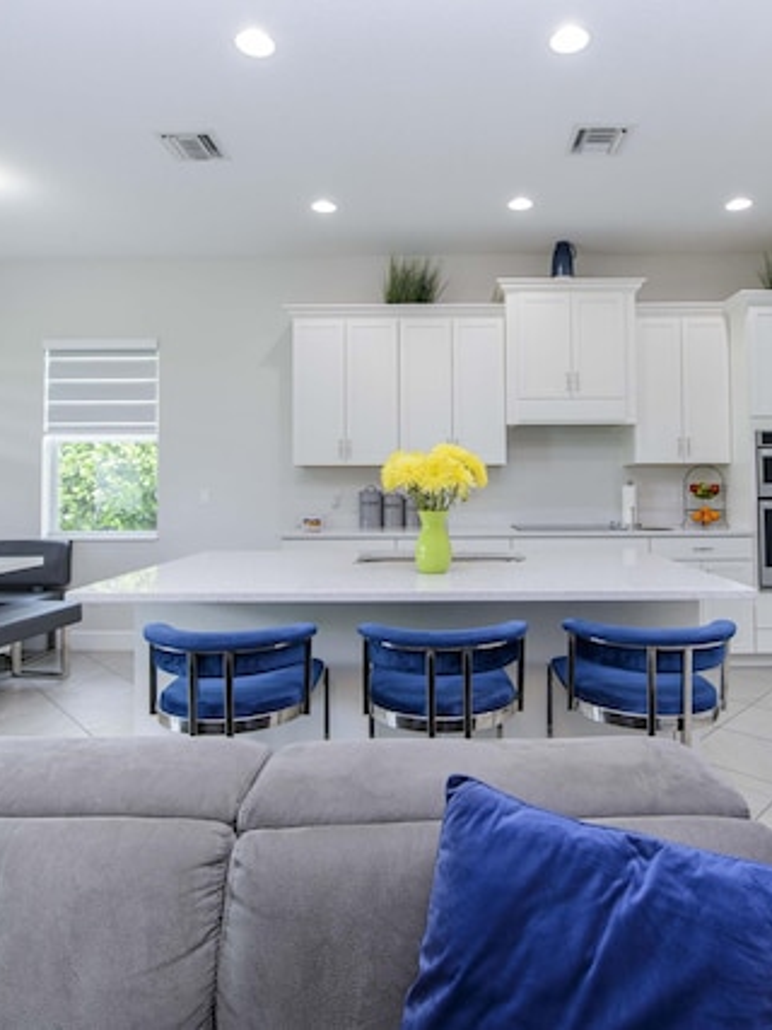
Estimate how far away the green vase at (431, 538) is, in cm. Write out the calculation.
Opposite edges: (434, 510), (433, 574)
Actual span ≈ 24.7 cm
Span in the image = sqrt((434 - 433)^2 + (574 - 510)^2) = 64 px
Focal length ≈ 640 px
Distance from the camera = focal length * actual span / span in the image = 640 * 24.7 / 64 = 247.0 cm
